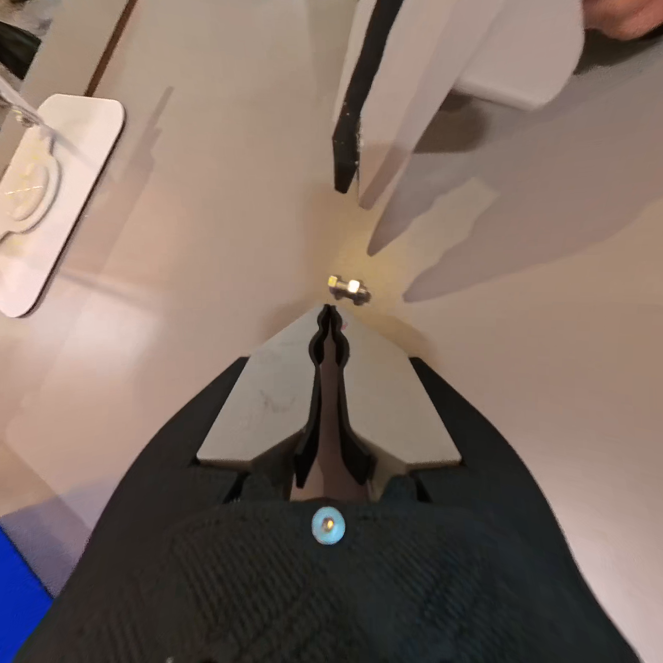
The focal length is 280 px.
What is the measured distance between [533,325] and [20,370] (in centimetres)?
38.4

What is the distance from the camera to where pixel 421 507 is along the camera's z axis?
0.05 metres

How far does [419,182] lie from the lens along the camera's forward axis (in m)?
0.15

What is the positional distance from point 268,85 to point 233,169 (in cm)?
6.9

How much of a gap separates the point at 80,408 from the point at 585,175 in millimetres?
340

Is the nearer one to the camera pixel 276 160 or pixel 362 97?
pixel 362 97

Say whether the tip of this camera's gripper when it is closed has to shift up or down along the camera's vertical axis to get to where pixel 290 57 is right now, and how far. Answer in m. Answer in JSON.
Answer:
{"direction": "up", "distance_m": 0.185}

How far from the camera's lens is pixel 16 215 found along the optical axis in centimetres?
27.5

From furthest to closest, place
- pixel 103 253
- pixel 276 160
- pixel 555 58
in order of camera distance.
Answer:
1. pixel 103 253
2. pixel 276 160
3. pixel 555 58

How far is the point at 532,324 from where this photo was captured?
123mm

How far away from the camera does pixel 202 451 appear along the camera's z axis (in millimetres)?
66

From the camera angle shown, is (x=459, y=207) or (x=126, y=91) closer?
(x=459, y=207)

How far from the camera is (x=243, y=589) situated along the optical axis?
1.67 inches

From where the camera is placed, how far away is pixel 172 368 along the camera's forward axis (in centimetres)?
18.7

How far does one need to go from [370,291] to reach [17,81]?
11.426ft

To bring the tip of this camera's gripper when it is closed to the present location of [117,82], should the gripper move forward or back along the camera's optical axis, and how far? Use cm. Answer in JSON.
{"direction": "forward", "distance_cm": 12.6}

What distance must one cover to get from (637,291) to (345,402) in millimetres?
130

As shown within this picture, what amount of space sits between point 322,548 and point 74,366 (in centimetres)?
26.8

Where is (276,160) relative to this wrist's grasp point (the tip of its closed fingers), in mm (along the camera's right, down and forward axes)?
(-37, -102, 38)

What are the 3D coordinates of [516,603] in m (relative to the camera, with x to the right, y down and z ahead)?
(0.027, 0.040, 0.041)

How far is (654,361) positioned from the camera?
0.11 metres

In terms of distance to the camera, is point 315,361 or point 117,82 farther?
point 117,82

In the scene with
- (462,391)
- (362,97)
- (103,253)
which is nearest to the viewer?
(362,97)

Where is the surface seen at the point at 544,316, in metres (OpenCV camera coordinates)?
(0.093, -0.007, 0.122)

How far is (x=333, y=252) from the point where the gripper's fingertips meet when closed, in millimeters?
34

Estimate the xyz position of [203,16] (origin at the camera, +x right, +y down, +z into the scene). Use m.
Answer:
(-0.115, -0.282, 0.250)

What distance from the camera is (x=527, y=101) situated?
0.297 ft
